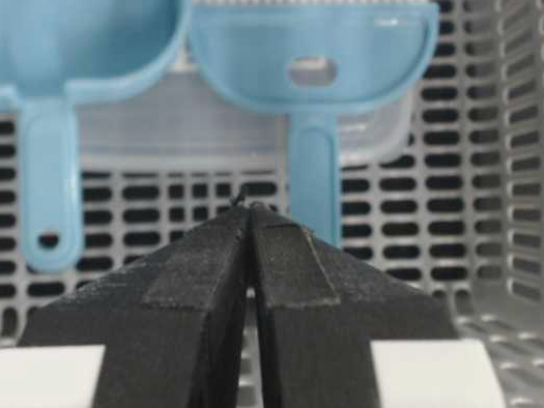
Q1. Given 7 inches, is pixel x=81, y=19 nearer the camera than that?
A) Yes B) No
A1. B

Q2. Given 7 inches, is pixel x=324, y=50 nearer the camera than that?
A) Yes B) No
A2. B

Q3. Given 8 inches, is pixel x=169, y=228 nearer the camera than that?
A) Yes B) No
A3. B

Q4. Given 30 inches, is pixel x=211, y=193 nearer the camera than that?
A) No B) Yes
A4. B

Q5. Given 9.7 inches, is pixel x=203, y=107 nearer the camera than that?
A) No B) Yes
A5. A

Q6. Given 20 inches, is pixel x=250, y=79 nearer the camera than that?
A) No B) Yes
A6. B

